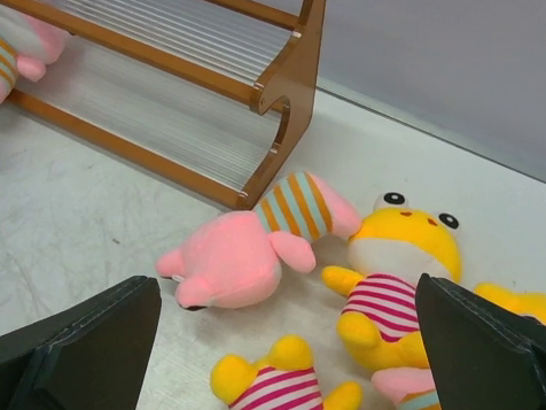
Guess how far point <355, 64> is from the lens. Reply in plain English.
Approximately 65.8 centimetres.

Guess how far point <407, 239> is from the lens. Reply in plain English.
It's roughly 44.4 centimetres from the lens.

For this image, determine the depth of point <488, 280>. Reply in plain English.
I'd say 51.2 centimetres.

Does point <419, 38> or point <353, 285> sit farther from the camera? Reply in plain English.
point <419, 38>

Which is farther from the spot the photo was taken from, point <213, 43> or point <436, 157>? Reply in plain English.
Farther: point <436, 157>

